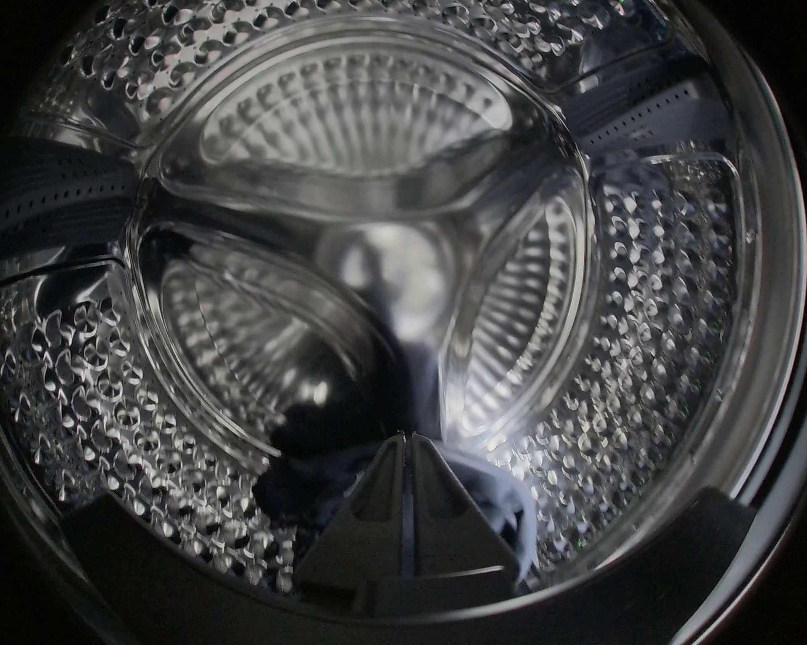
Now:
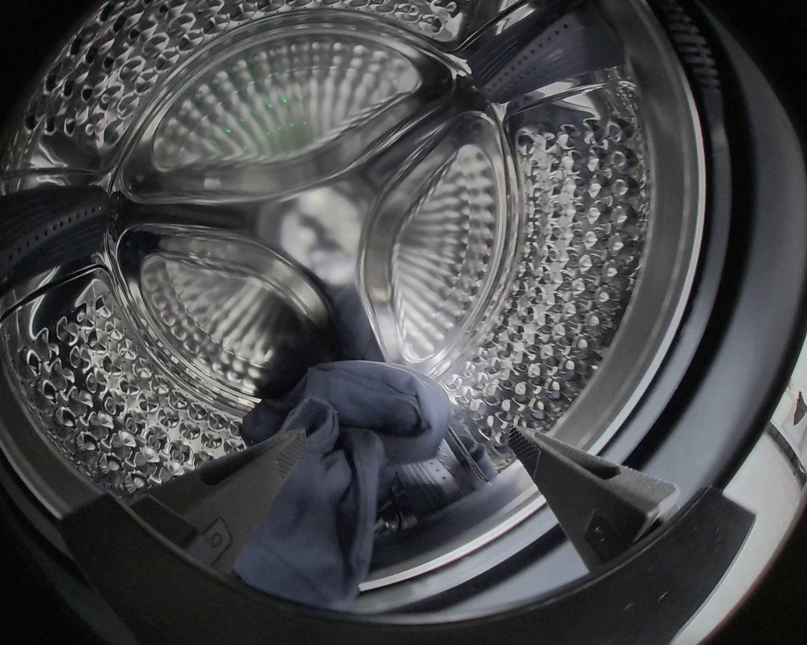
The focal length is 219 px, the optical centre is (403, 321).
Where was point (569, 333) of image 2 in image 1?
[645, 418]
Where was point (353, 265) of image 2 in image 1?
[429, 320]
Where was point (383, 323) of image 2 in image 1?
[445, 391]
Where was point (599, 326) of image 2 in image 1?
[678, 413]
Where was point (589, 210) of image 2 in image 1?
[676, 285]
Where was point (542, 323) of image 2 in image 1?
[616, 404]
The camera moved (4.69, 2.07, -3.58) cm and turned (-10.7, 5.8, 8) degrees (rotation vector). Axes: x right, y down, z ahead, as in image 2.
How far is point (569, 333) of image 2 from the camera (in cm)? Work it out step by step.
Match in image 1: (645, 418)
Lens distortion: too large to triangulate
Estimated depth ≈ 19.2 cm
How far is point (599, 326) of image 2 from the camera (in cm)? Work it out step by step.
Match in image 1: (678, 413)
Lens distortion: too large to triangulate
Estimated depth ≈ 16.3 cm
